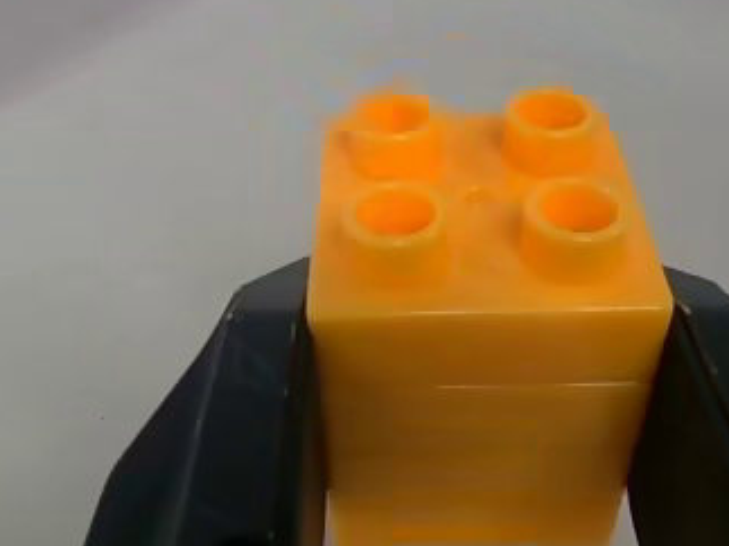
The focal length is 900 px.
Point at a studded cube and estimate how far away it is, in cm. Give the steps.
Pixel: (488, 312)
Endpoints: (310, 319), (669, 319)
Apparent size = 669 - 310 = 359 px
Real size ≈ 3.0 cm
Distance from the camera = focal length * real size / apparent size = 900 * 3.0 / 359 = 7.5 cm
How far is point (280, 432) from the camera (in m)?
0.065
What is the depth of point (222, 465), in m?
0.064
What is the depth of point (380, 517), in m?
0.090
